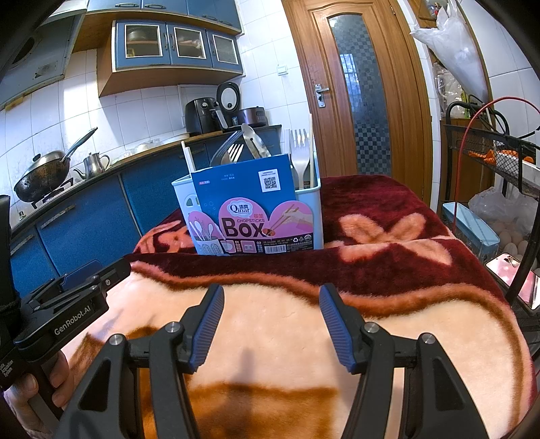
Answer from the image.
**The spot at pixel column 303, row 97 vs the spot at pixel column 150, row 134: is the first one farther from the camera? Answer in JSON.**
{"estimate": true}

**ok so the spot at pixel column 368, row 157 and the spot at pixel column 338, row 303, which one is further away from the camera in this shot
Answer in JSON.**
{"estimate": "spot at pixel column 368, row 157"}

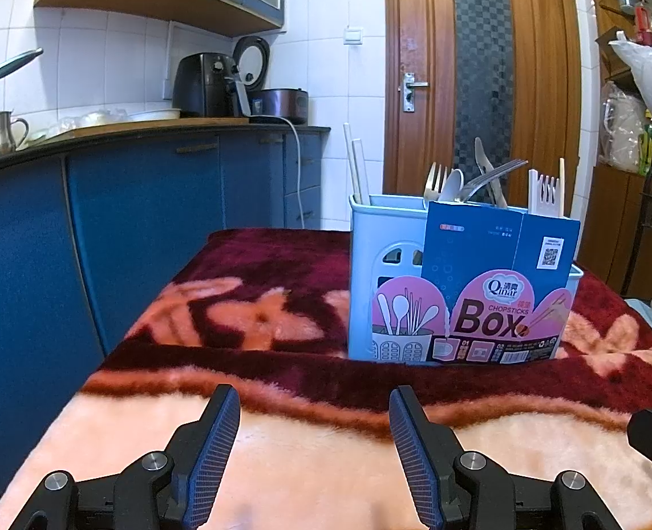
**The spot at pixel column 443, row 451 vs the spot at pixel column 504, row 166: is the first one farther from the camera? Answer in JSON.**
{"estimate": false}

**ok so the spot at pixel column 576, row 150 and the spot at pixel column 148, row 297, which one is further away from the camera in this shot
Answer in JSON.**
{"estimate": "spot at pixel column 576, row 150"}

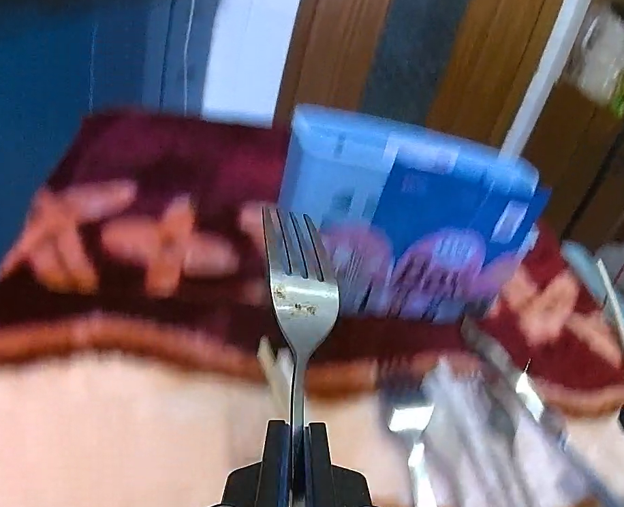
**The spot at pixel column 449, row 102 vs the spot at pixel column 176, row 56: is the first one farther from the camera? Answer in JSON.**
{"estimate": true}

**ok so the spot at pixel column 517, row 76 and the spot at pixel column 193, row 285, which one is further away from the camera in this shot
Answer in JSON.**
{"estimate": "spot at pixel column 517, row 76"}

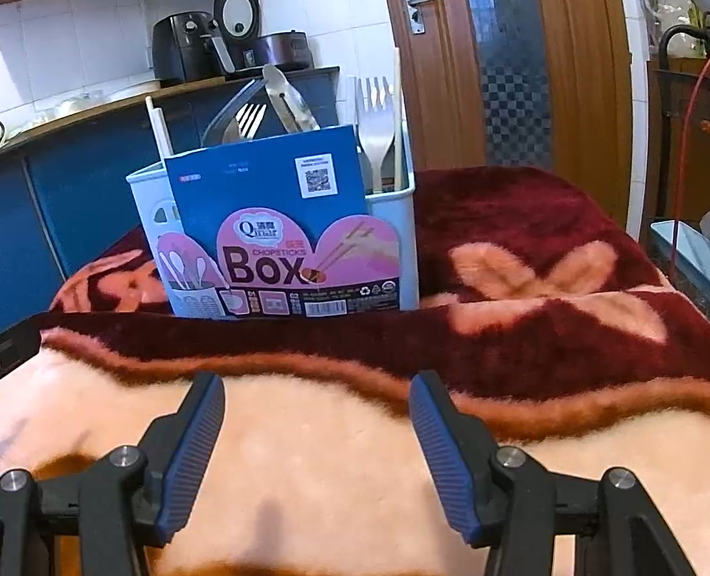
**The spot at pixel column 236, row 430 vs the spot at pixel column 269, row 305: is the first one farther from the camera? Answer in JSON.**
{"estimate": false}

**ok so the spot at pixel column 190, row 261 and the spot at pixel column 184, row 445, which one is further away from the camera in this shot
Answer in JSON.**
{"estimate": "spot at pixel column 190, row 261"}

